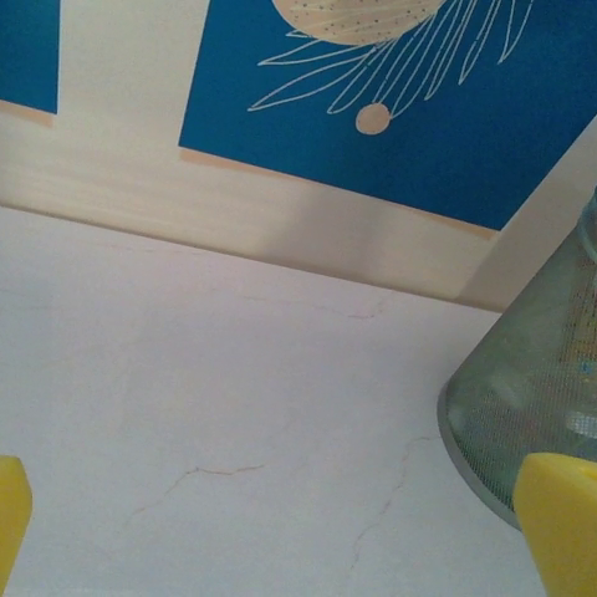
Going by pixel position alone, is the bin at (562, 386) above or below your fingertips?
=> The bin at (562, 386) appears above the fingertips in the image.
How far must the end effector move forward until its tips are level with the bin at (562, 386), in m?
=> Around 0.254 meters to go.
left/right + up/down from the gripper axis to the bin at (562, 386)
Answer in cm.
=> Move the gripper 23.7 centimeters right and 16.1 centimeters down.
